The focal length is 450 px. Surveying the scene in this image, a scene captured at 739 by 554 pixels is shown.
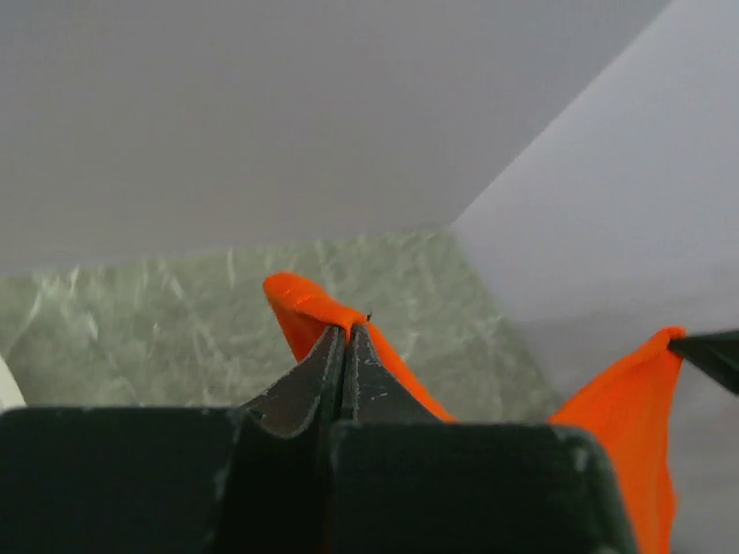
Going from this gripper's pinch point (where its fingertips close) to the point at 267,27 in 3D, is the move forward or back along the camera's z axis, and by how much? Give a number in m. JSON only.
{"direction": "forward", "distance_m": 0.210}

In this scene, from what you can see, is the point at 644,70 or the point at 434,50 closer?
the point at 434,50

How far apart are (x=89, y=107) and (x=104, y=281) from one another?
208 millimetres

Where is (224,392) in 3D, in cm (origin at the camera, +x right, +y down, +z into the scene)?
(-15.5, 12.2, 48.6)

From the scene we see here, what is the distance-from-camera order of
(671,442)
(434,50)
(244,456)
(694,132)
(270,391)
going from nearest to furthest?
(244,456)
(270,391)
(434,50)
(694,132)
(671,442)

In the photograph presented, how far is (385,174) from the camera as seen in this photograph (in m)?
0.650

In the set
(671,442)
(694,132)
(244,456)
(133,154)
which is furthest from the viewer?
(671,442)

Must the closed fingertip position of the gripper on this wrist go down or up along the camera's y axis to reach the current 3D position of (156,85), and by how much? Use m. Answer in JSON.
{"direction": "up", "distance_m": 0.172}

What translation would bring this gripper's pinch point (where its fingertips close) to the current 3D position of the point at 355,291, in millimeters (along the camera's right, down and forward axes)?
(-13, 0, 536)

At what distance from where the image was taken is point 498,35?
0.507m

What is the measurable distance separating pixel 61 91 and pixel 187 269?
10.18 inches

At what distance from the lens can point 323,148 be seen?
529mm

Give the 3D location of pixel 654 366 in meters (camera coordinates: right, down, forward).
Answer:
(0.312, 0.094, 0.488)

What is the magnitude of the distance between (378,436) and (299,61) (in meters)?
0.431

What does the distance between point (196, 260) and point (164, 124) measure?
0.211 m

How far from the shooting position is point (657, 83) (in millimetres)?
656

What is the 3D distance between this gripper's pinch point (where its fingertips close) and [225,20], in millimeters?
303

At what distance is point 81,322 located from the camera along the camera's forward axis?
44.9 centimetres

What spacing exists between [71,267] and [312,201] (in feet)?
0.960

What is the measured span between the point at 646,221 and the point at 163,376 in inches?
27.90

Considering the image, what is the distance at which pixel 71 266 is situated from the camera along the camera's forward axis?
0.475 meters

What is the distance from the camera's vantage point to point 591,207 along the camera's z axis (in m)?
0.748

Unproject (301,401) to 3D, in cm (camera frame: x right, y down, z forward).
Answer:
(-1.2, 2.2, 8.4)

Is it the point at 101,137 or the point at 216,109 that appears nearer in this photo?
the point at 101,137

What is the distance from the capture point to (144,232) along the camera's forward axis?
49.8 cm

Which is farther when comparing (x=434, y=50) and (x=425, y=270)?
(x=425, y=270)

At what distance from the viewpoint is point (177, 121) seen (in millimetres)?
396
